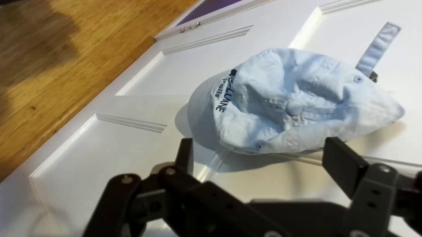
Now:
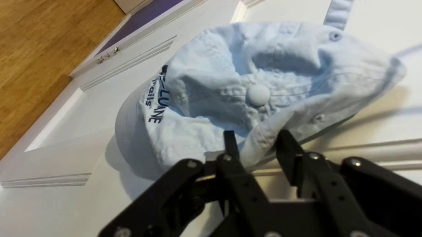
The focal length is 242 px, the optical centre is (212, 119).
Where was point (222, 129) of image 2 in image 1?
[264, 126]
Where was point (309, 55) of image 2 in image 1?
[336, 89]
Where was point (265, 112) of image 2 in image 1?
[296, 120]
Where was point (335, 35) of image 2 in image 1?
[358, 79]
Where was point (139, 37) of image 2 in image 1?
[220, 16]
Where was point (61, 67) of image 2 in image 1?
[149, 29]
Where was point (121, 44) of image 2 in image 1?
[203, 20]
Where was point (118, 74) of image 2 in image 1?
[196, 48]
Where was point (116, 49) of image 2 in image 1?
[198, 23]
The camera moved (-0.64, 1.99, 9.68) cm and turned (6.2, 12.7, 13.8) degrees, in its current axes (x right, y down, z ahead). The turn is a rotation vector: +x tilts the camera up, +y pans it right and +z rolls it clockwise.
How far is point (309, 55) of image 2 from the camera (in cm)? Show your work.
In image 1: (336, 89)
Lens distortion: small
Corrected for the turn = (336, 89) rotated by (-6.2, -12.7, -13.8) degrees = (267, 96)
Parallax in x = 267 - 309 = -42 px
Pixels from centre = 267 - 212 = 55 px
Depth = (focal length × move right - pixels from centre × move ahead) / parallax = (242 × (-0.64) - 55 × 9.68) / (-42) = (-154.88 - 532.4) / (-42) = -687.28 / (-42) = 16.4 cm
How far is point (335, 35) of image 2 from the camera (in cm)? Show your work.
In image 1: (358, 79)
Lens distortion: small
Corrected for the turn = (358, 79) rotated by (-6.2, -12.7, -13.8) degrees = (282, 84)
Parallax in x = 282 - 335 = -53 px
Pixels from centre = 282 - 212 = 70 px
Depth = (focal length × move right - pixels from centre × move ahead) / parallax = (242 × (-0.64) - 70 × 9.68) / (-53) = (-154.88 - 677.6) / (-53) = -832.48 / (-53) = 15.7 cm
